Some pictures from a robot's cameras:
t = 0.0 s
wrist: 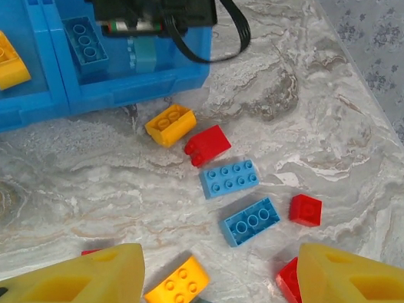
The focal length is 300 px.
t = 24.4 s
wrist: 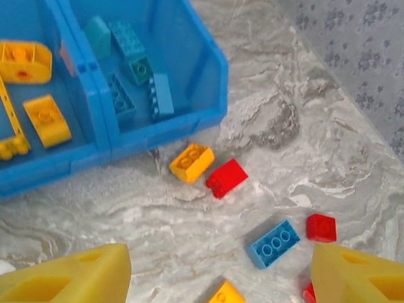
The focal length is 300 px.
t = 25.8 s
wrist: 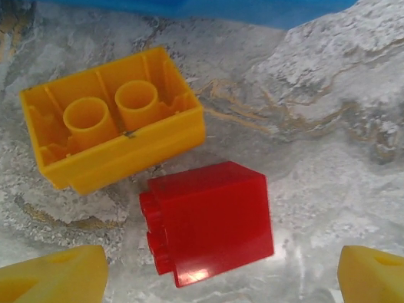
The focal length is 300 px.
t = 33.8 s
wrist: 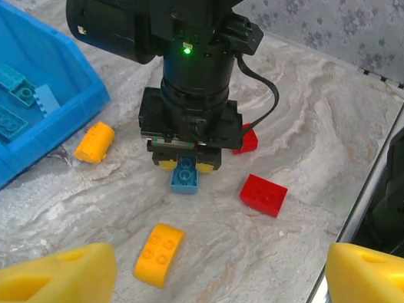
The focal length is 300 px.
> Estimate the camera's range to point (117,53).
I'd say 23.7 centimeters.
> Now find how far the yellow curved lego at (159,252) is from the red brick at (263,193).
roughly 13.0 centimeters
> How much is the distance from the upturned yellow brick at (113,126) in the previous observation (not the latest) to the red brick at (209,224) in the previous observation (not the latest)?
Somewhere around 4.5 centimeters.
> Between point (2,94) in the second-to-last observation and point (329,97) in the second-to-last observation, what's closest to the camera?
Point (2,94) in the second-to-last observation is closer.
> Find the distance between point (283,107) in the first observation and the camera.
I'd say 43.1 centimeters.
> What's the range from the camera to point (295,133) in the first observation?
Depth: 42.2 centimeters.
